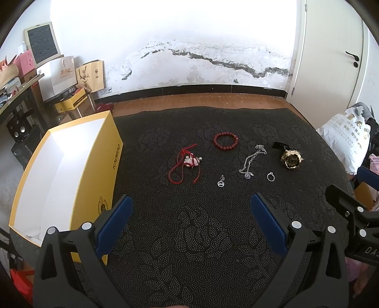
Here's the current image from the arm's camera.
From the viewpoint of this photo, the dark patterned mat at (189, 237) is 21.2 centimeters away.
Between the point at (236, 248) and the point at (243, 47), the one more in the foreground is the point at (236, 248).
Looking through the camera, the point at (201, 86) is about 149.6 centimeters away.
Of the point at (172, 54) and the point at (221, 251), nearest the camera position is the point at (221, 251).
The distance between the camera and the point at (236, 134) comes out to 38.5 centimeters.
